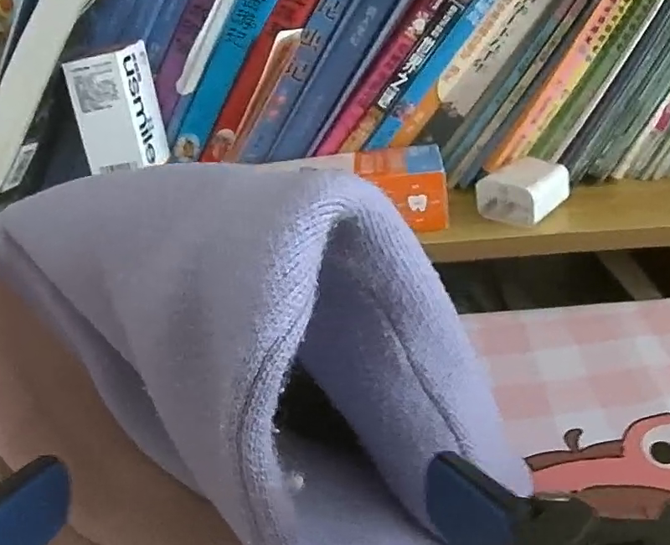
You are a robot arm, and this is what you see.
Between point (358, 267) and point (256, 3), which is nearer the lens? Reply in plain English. Depth-wise, of point (256, 3) and point (358, 267), the nearer is point (358, 267).
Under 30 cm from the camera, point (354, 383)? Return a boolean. true
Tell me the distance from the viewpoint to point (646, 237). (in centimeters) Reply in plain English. The distance from the camera to point (646, 237) is 37.0 cm.
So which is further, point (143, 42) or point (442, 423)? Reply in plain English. Comparing how far point (143, 42) and point (442, 423) are from the camera, the farther is point (143, 42).
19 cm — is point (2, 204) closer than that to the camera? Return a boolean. false
